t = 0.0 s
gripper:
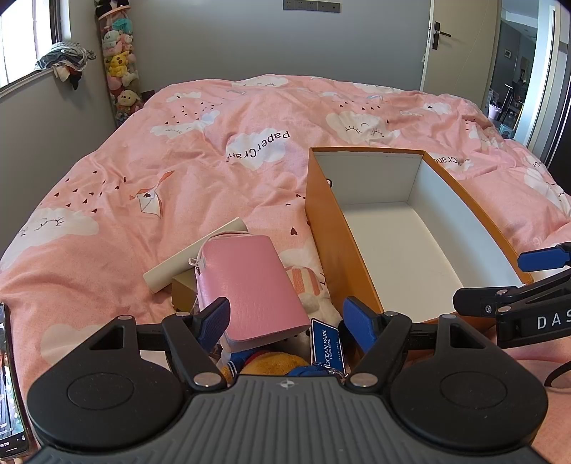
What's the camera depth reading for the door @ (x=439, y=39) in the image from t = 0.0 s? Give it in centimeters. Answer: The depth is 139.2cm.
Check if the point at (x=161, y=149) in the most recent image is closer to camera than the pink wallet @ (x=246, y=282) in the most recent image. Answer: no
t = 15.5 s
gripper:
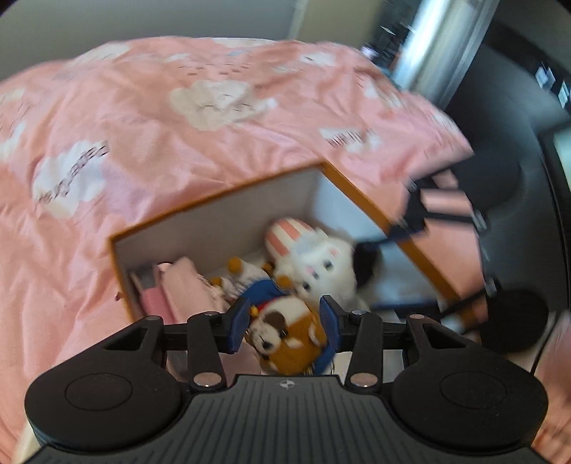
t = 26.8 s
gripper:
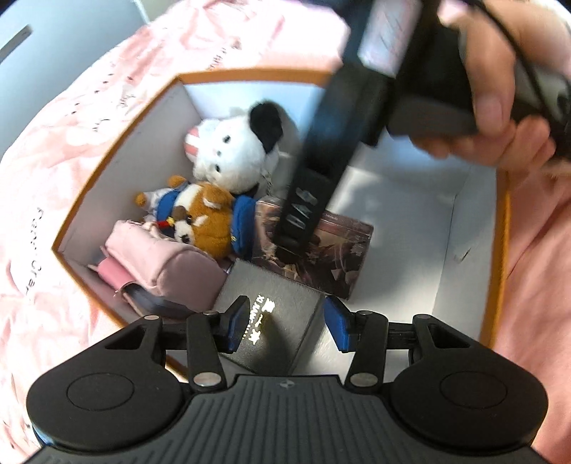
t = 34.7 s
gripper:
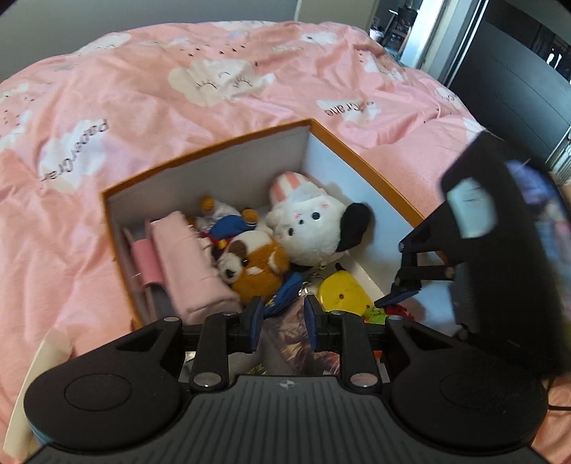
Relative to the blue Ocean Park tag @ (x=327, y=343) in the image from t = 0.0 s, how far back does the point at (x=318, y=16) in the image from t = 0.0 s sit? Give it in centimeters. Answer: Looks like 120.3cm.
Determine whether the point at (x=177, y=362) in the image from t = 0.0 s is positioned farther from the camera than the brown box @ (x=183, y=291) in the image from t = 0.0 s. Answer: no
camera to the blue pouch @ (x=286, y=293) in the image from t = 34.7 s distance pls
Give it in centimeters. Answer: 21.9cm from the camera.
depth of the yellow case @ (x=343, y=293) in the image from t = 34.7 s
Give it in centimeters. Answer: It's about 25.5cm away.
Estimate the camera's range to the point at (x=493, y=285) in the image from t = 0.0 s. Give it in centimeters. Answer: Somewhere near 27.1cm.
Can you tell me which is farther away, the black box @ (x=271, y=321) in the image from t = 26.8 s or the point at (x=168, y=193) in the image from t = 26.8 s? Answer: Farther: the point at (x=168, y=193) in the image from t = 26.8 s
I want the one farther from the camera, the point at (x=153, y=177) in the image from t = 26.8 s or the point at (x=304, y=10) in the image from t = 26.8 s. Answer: The point at (x=304, y=10) in the image from t = 26.8 s is farther.
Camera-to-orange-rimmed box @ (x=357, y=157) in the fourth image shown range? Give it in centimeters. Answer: About 22.7cm.
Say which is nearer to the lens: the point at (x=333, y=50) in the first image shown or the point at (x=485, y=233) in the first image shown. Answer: the point at (x=485, y=233) in the first image shown
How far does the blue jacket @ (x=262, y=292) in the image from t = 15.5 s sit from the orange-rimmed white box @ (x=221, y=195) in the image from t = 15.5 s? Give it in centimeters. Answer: 8.9cm or so.
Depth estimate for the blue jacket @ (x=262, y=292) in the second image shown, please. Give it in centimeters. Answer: That's 22.6cm.
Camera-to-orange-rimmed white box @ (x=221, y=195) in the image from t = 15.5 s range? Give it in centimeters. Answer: It's about 20.8cm away.
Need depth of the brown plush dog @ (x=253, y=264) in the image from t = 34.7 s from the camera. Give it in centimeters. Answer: About 21.5cm.
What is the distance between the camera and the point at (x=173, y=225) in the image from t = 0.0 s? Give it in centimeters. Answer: Around 41.8cm.
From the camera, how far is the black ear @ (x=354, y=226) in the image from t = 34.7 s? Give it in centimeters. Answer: Maybe 23.9cm.
